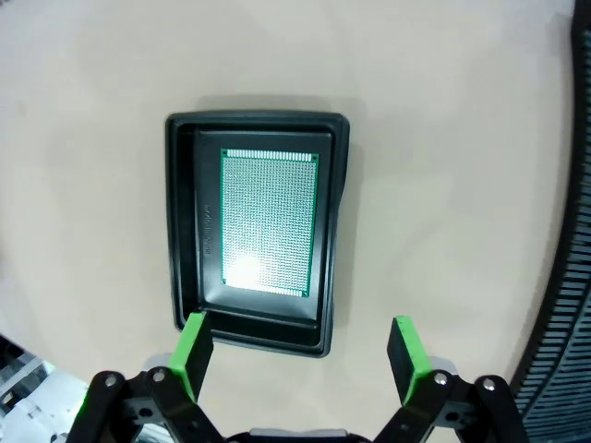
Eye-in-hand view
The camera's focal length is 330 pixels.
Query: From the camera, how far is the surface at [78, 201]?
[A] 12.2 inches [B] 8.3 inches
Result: A
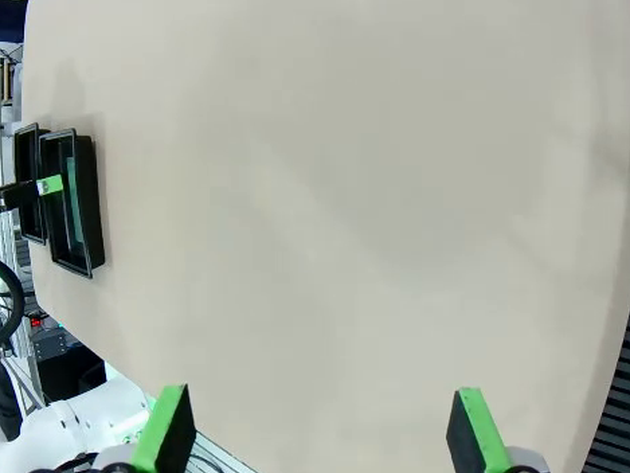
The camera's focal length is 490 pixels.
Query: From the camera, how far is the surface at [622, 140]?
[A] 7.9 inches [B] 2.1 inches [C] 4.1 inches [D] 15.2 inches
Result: A
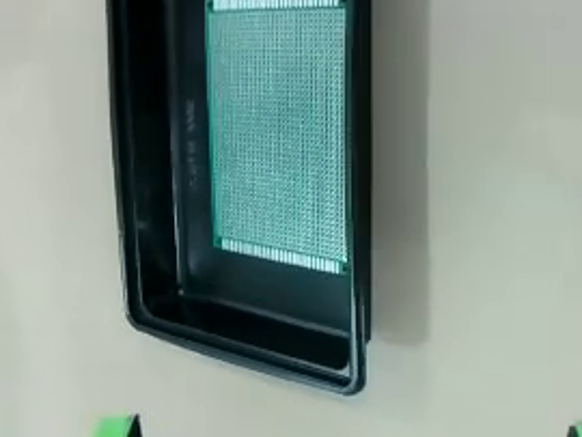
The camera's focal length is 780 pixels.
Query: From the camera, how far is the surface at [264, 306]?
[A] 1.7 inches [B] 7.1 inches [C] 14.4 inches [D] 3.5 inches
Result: C
